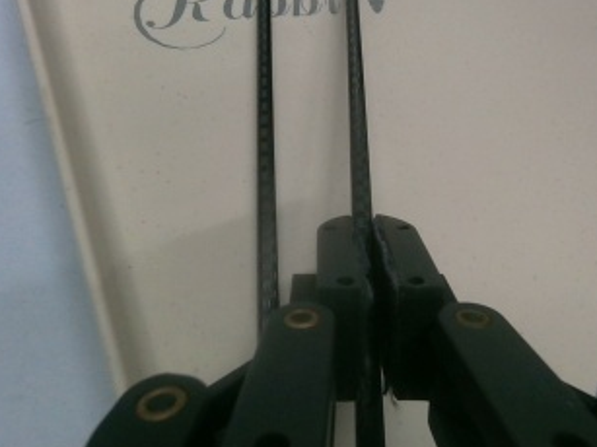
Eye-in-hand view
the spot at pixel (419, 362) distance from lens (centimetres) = 8
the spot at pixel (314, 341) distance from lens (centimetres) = 7
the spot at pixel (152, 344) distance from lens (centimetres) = 10
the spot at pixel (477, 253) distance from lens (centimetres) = 14
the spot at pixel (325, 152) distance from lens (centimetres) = 14
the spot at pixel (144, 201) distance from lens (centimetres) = 12
